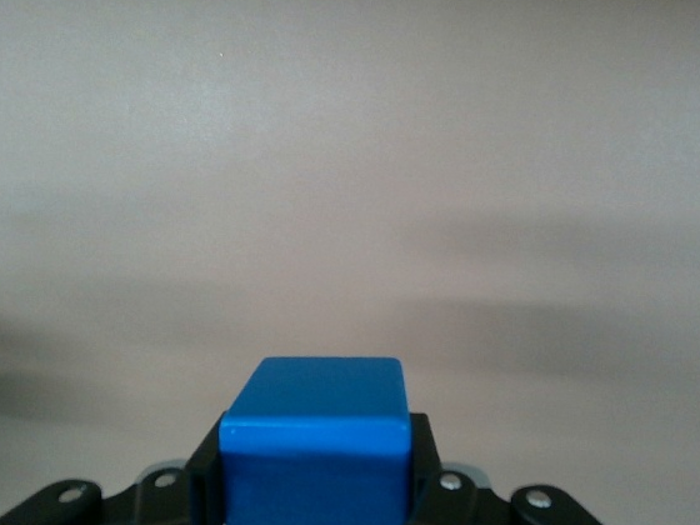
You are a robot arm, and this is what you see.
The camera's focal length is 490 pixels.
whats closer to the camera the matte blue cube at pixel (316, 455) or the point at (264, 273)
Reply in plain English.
Of the matte blue cube at pixel (316, 455) and the point at (264, 273), the camera is closer to the matte blue cube at pixel (316, 455).
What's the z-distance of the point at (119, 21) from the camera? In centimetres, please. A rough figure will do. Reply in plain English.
From where the picture was taken, the point at (119, 21) is about 36 centimetres away.
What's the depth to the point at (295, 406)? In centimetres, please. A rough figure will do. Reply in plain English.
The point at (295, 406) has a depth from the camera of 13 centimetres.
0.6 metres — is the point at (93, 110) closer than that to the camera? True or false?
true
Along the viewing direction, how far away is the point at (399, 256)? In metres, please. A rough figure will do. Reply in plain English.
The point at (399, 256) has a depth from the camera of 0.37 metres.
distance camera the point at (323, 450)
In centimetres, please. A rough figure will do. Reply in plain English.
The point at (323, 450) has a depth from the camera of 12 centimetres.
